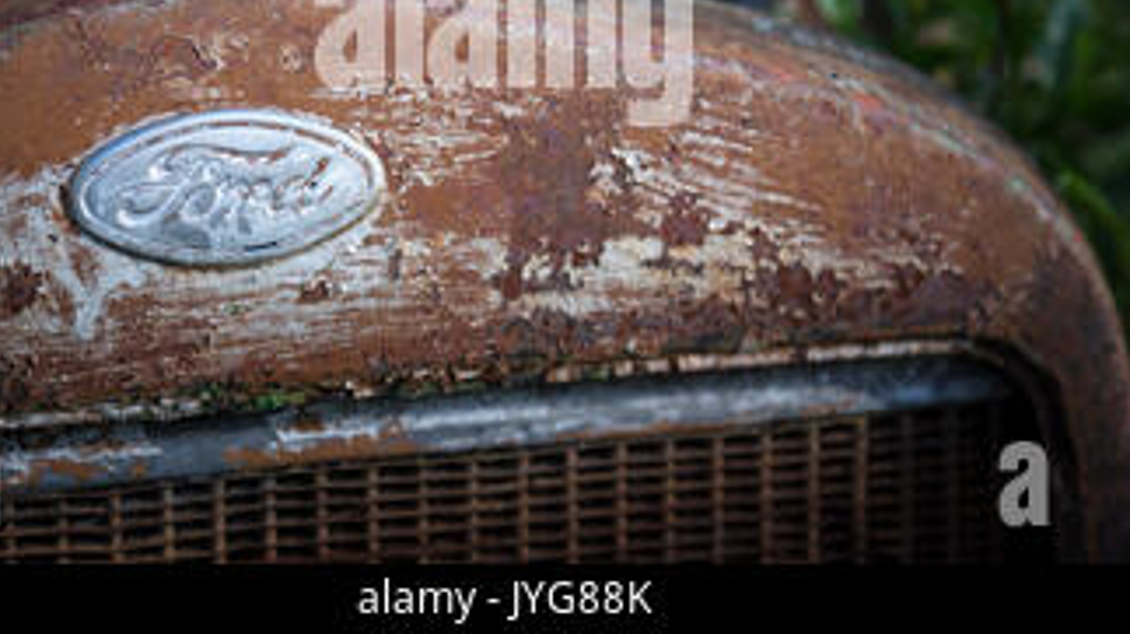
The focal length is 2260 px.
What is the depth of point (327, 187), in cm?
67.1
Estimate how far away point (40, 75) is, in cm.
67.5
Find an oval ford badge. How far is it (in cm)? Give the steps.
Pixel: (225, 187)
Opposite edges: (71, 197), (383, 176)
Size in the image = √((383 − 71)² + (197 − 176)²) = 313 px
Physical size ≈ 9.2 cm
Depth = focal length × physical size / size in the image = 2260 × 9.2 / 313 = 66.4 cm
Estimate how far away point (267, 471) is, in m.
0.679
